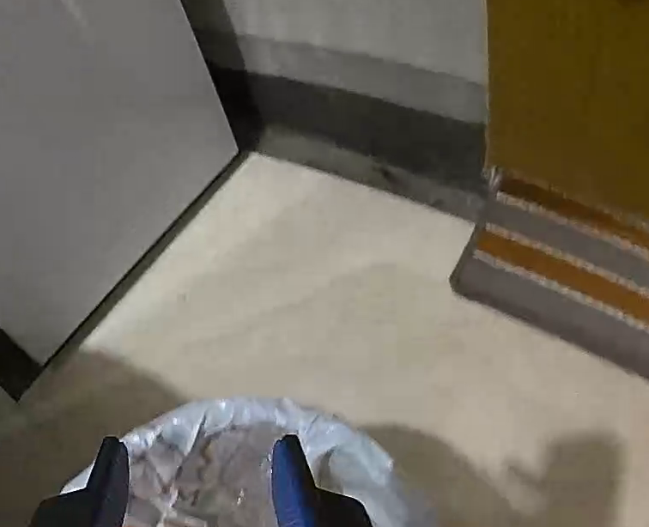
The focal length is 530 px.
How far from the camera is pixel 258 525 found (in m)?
0.329

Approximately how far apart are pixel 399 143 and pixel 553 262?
0.302 metres

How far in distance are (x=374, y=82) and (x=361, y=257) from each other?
0.861 feet

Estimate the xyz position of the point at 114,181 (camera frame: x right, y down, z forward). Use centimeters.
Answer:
(-29.1, -12.1, 70.4)

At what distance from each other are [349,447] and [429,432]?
309 millimetres

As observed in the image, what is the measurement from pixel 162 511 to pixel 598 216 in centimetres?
69.4

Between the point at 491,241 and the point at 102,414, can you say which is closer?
the point at 102,414

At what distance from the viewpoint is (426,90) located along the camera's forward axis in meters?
0.732

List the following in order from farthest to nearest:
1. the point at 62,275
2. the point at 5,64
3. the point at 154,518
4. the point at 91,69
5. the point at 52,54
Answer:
the point at 62,275 > the point at 91,69 > the point at 52,54 > the point at 5,64 > the point at 154,518

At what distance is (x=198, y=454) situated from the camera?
0.339 metres

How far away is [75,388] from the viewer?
2.239 ft

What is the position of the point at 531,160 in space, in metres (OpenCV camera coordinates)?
(0.280, -0.138, 0.661)

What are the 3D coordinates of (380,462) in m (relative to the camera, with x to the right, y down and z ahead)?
(0.037, 0.117, 0.302)

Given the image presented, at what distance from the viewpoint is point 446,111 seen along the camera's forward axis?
2.428 feet

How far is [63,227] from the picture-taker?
64.9 centimetres

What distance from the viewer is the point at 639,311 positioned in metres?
0.633

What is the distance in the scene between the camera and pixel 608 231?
27.86 inches

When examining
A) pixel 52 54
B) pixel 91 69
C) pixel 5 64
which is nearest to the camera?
pixel 5 64

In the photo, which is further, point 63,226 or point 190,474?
point 63,226

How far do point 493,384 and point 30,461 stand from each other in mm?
624

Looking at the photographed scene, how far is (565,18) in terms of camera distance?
1.571 ft

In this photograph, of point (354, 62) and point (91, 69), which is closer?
point (91, 69)

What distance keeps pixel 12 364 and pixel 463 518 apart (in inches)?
25.35
